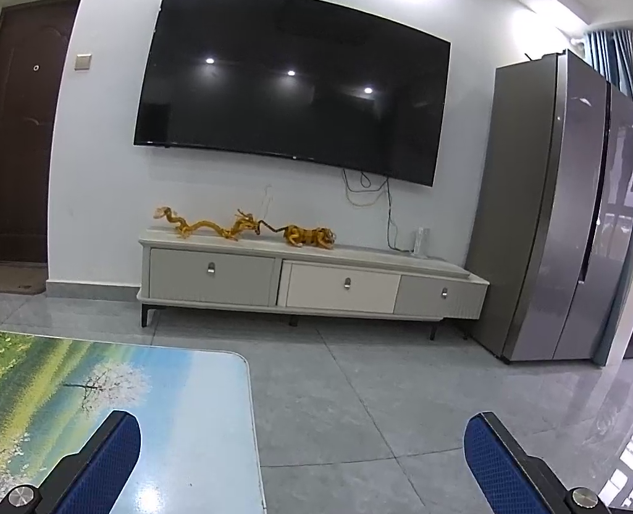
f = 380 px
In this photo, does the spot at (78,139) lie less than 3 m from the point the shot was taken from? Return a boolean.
true
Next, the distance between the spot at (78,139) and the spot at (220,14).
0.93 m
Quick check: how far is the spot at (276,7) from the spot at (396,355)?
1.82 m
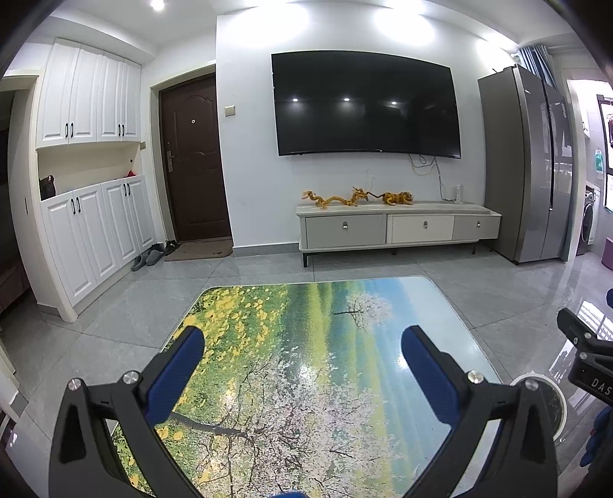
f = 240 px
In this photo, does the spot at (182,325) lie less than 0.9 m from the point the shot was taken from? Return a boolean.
true
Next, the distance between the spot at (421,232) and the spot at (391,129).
0.83 m
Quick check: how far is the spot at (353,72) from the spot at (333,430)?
2.01 m
